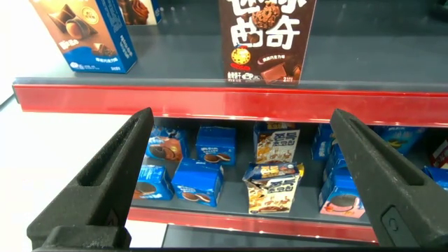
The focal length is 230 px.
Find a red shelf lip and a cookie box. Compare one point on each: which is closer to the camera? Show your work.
Red shelf lip: at (408, 108), depth: about 26.3 cm
Cookie box: at (198, 179), depth: about 54.3 cm
Depths: 26.3 < 54.3
Closer to the camera: red shelf lip
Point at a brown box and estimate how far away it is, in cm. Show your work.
Pixel: (264, 25)
Edges: (222, 43), (306, 43)
Size in the image = 306 - 222 = 84 px
Real size: about 8.8 cm
Distance from the camera = focal length * real size / size in the image = 230 * 8.8 / 84 = 24.1 cm
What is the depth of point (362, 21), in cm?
37.7
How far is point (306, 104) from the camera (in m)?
0.275
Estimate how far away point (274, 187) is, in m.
0.476
